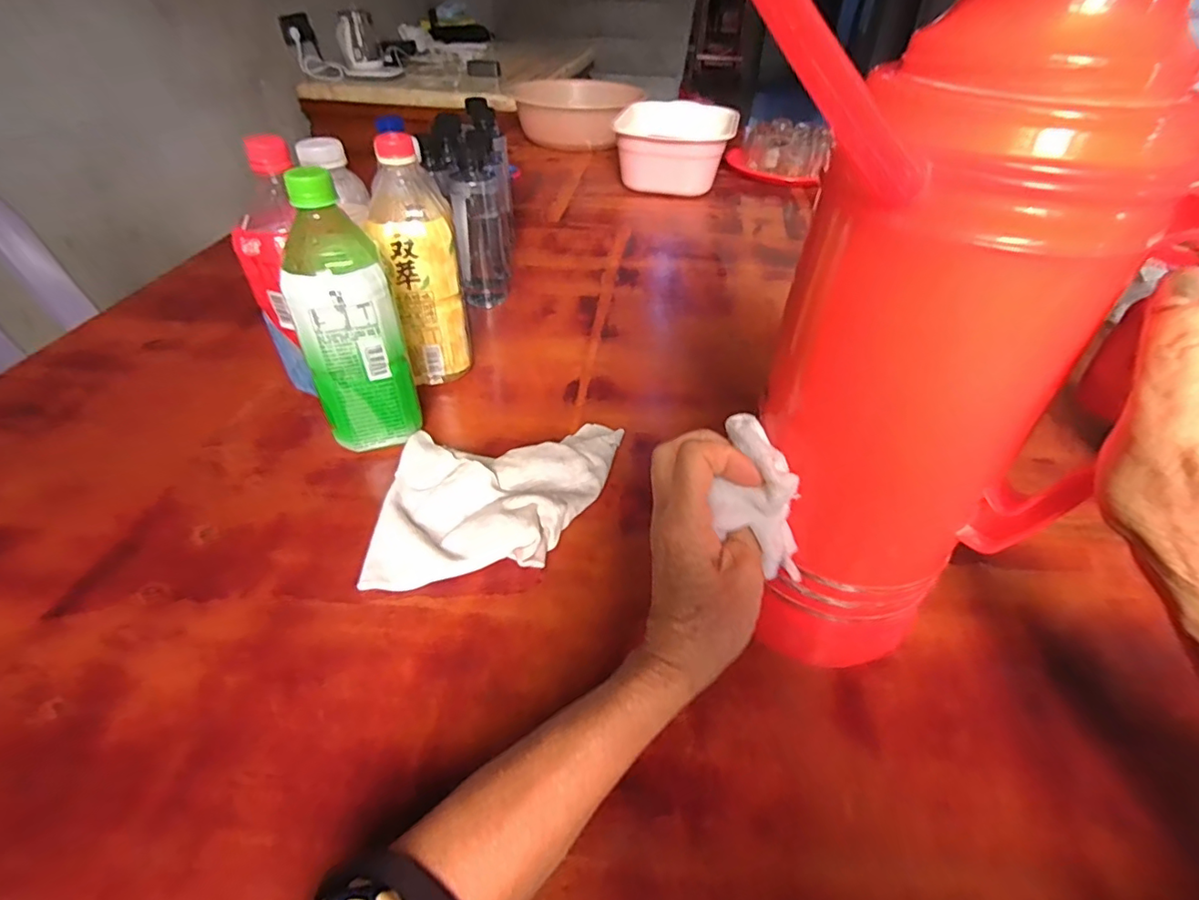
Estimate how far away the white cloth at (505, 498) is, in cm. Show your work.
Edge pixels: (359, 589), (622, 431)
Real size ≈ 24.8 cm
Size in the image = √((622 − 359)² + (589 − 431)²) = 307 px
Focal length ≈ 550 px
Depth = focal length × real size ÷ size in the image = 550 × 24.8 ÷ 307 = 44.4 cm
